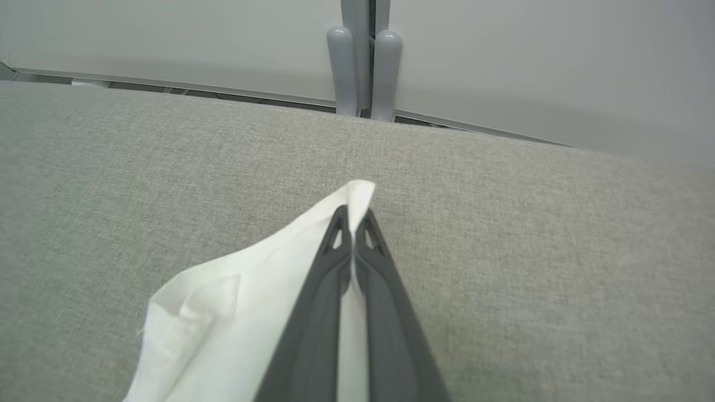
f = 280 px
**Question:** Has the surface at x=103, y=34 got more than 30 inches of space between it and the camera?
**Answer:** No.

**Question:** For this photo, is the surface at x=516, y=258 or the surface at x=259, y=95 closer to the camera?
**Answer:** The surface at x=516, y=258 is closer.

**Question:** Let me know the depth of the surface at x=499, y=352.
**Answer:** It's 5 inches away.

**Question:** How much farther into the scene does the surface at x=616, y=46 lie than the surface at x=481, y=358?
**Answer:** 7 inches more distance.

